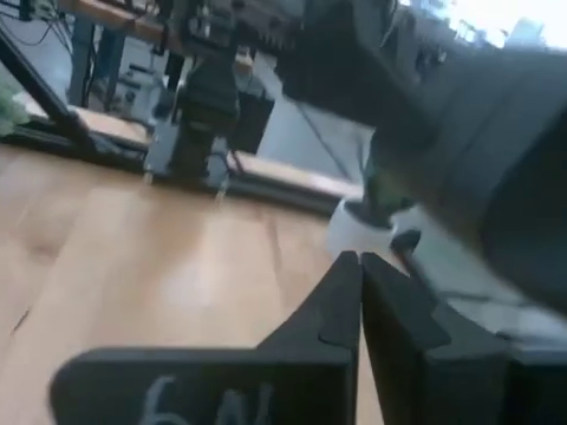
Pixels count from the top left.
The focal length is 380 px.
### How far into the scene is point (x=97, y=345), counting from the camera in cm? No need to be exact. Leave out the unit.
33

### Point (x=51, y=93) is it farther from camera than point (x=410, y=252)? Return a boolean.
False

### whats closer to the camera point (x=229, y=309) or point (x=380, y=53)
point (x=380, y=53)

